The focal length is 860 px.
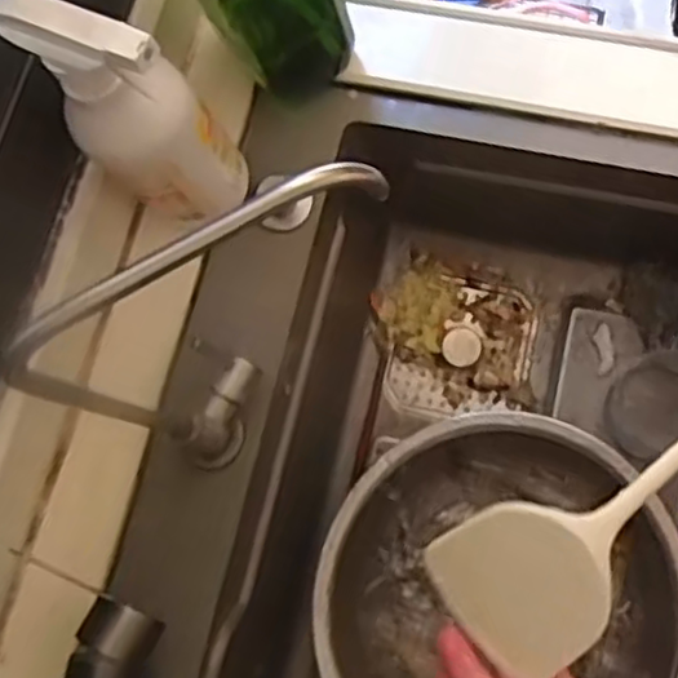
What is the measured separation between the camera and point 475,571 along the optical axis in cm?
48.5

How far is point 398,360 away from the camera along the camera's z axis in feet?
2.563

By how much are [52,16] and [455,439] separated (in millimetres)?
442

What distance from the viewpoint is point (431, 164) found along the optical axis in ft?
2.131

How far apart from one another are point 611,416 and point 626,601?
0.147 m

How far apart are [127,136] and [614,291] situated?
465 mm

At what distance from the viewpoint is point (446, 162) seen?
63.5 centimetres

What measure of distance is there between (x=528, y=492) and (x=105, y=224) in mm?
397

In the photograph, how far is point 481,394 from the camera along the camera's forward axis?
77.1 centimetres

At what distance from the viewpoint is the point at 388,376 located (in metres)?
0.780

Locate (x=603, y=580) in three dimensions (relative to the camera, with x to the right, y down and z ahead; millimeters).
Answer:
(139, 125, 452)

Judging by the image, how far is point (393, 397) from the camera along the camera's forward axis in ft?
2.548

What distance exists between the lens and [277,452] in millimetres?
619

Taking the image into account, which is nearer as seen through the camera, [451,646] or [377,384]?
[451,646]

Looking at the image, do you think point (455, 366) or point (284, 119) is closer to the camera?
point (284, 119)

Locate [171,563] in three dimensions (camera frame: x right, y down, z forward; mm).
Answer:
(-103, 139, 586)

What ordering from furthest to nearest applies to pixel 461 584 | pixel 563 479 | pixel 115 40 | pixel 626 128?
pixel 563 479 > pixel 626 128 > pixel 461 584 > pixel 115 40

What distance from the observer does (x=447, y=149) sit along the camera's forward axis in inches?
24.23

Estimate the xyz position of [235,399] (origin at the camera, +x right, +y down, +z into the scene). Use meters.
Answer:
(-0.061, 0.035, 0.554)

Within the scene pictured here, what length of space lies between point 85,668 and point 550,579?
25.3cm

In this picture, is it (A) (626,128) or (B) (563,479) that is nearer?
(A) (626,128)

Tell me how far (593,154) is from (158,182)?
0.293 metres

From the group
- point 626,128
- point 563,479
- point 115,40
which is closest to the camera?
point 115,40
